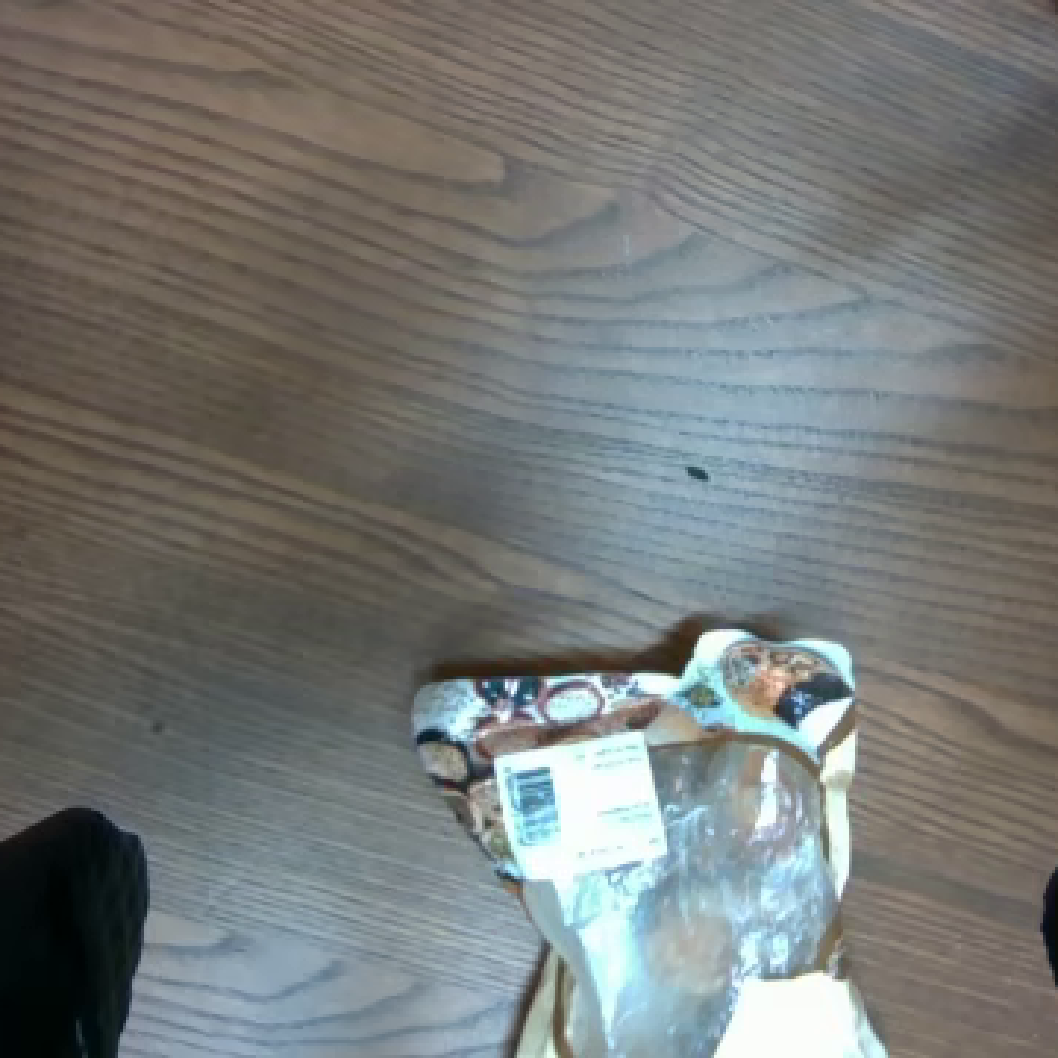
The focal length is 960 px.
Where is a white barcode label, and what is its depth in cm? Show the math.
Location: (574, 789)
Edge pixels: (508, 822), (655, 792)
Apparent span = sqrt((655 - 508)^2 + (822 - 792)^2) = 150 px
Physical span: about 4.8 cm
Depth = focal length * physical span / apparent span = 960 * 4.8 / 150 = 30.7 cm
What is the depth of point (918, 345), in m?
0.34
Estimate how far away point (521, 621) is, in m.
0.34
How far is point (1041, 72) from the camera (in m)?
0.33
